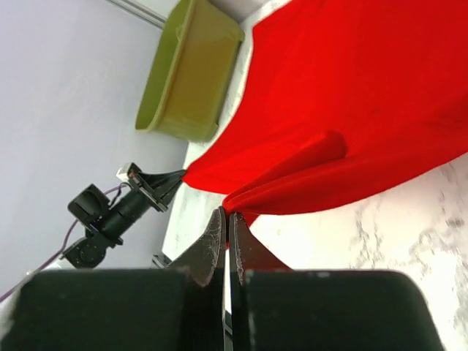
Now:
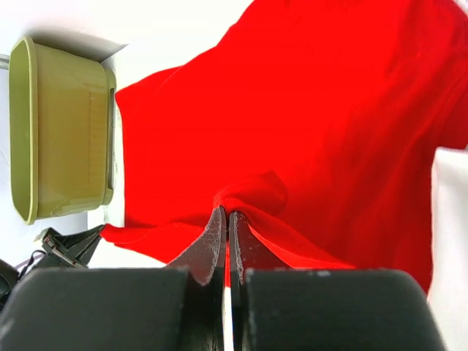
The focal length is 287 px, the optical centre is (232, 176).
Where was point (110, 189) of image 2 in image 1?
[217, 124]
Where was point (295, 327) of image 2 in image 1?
on the gripper
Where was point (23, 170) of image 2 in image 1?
[148, 106]
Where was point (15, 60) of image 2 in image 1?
[172, 19]
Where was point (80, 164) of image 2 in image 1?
[202, 91]
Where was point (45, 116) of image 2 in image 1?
[190, 42]
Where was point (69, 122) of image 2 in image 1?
[204, 54]
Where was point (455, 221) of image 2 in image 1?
out of view
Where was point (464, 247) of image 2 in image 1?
out of view
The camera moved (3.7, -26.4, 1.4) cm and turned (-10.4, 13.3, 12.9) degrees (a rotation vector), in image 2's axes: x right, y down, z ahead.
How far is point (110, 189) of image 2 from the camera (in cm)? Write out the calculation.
In image 1: (217, 124)
Lens distortion: small
With the camera's turn undone = (217, 124) rotated by (10.4, -13.3, -12.9) degrees = (127, 77)
Parallax in y = 77 − 189 = -112 px
Pixels from centre = 77 − 176 = -99 px
Depth = (focal length × move down − pixels from centre × move ahead) / parallax = (287 × (-26.4) − (-99) × 1.4) / (-112) = (-7576.8 − (-138.6)) / (-112) = -7438.2 / (-112) = 66.4 cm
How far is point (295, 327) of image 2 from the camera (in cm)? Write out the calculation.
In image 1: it moves with the camera, so can't triangulate
Depth ≈ 3.0 cm
